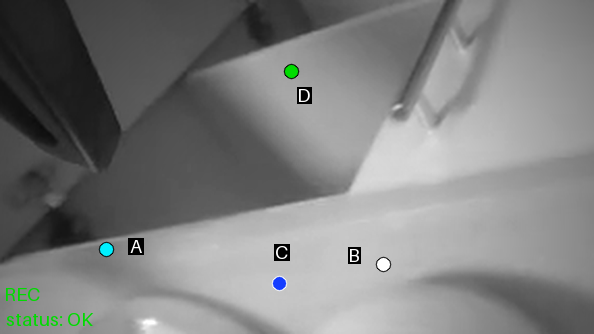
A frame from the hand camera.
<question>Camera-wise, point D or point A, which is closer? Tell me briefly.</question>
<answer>Point A.</answer>
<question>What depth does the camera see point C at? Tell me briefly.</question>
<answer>It's about 369 mm away.</answer>
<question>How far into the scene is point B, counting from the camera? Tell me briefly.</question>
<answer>328 mm.</answer>
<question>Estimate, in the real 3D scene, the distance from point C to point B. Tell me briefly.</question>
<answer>66 mm</answer>
